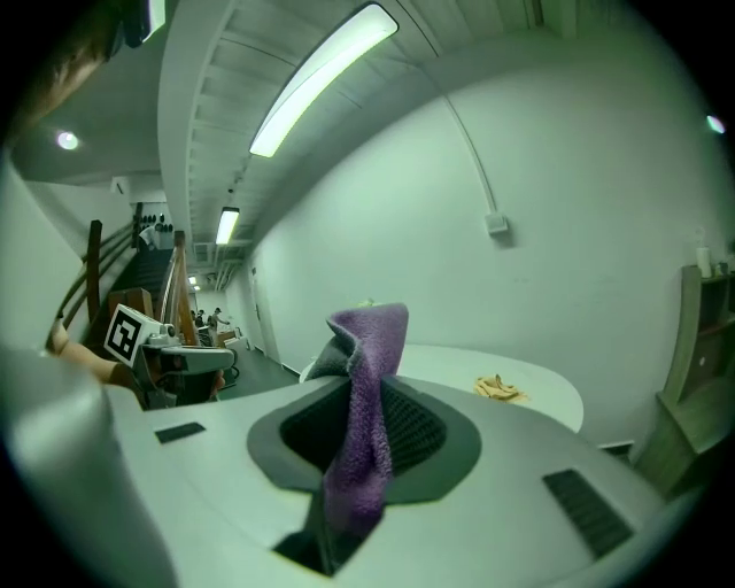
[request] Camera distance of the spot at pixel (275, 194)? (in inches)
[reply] 78.8 inches.
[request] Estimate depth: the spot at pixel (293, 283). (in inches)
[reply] 75.9 inches.
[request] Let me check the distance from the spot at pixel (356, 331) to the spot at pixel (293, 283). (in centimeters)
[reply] 200.3 centimeters.
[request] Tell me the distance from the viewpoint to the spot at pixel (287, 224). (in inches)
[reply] 72.5 inches.
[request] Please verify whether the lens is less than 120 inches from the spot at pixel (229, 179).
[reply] Yes.
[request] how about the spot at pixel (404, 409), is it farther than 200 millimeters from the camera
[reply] No.
